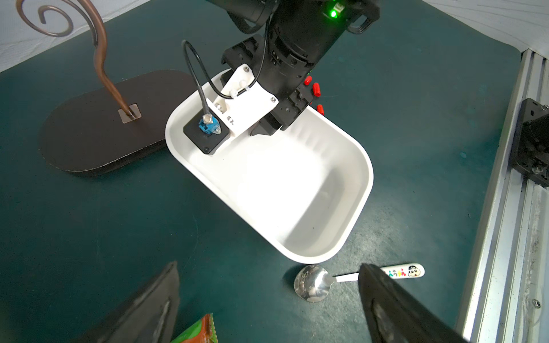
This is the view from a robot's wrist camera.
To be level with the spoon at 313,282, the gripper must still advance 3.1 in.
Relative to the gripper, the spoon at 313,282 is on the right.
